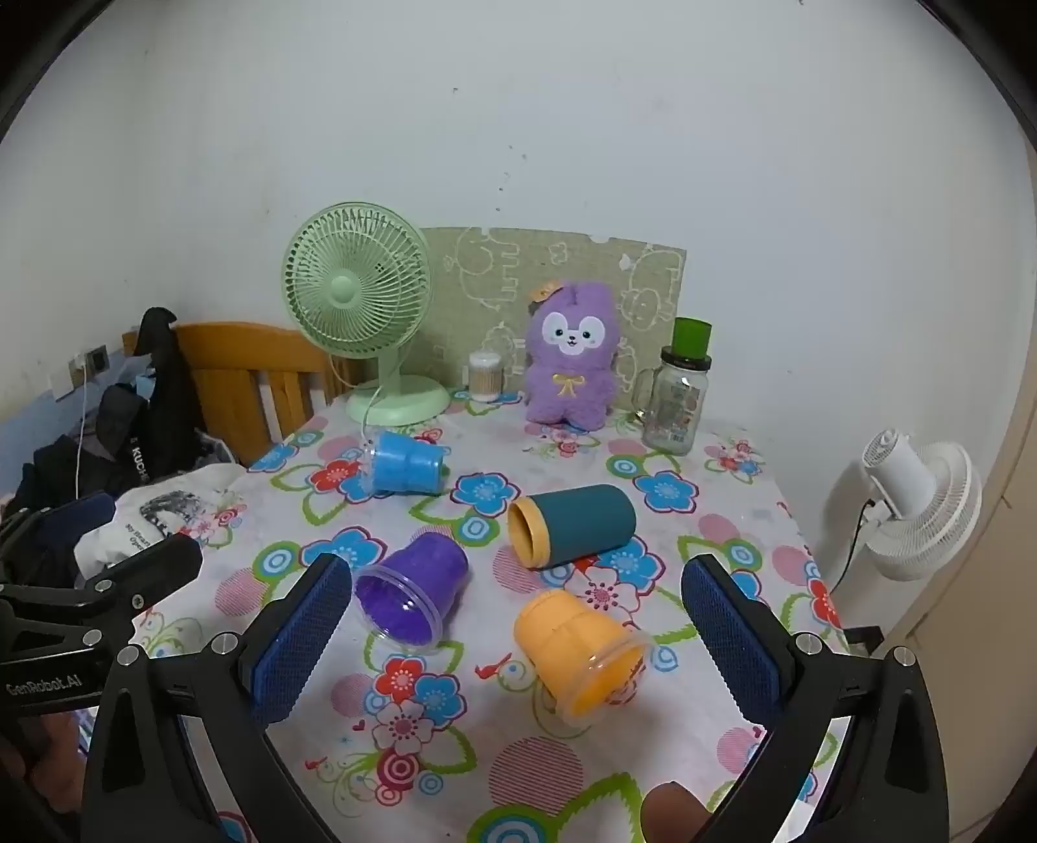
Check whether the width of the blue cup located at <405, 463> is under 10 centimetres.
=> yes
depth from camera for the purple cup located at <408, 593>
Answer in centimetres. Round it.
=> 25 centimetres
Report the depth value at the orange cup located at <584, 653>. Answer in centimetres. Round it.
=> 21 centimetres
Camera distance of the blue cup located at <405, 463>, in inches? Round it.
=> 16 inches
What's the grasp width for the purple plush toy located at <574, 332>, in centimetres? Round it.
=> 12 centimetres
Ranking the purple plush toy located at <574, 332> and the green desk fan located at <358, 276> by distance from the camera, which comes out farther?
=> the purple plush toy
